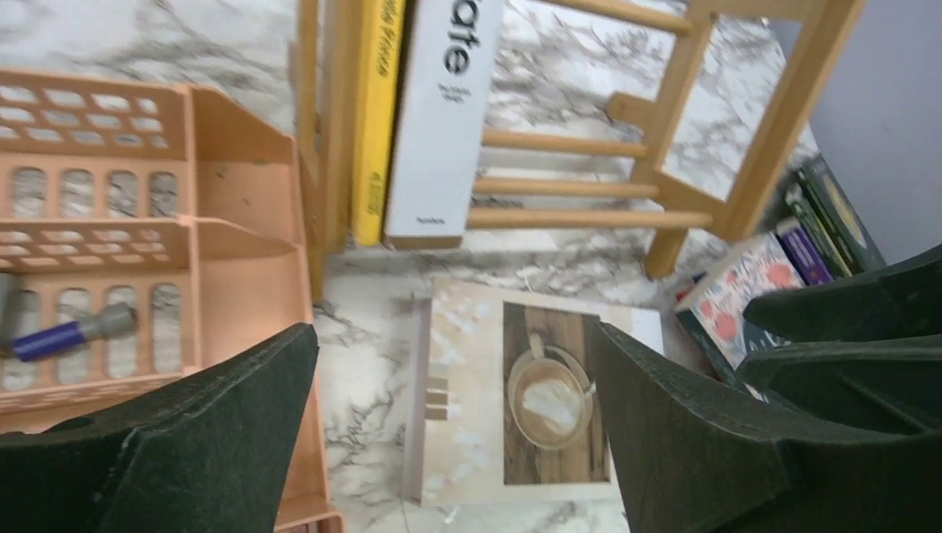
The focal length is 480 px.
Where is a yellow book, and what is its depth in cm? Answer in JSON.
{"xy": [378, 119], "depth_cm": 21.8}
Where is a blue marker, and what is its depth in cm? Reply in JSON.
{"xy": [112, 322], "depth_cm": 28.4}
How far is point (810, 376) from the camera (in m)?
0.196
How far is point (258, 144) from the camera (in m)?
0.340
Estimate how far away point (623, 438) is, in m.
0.119
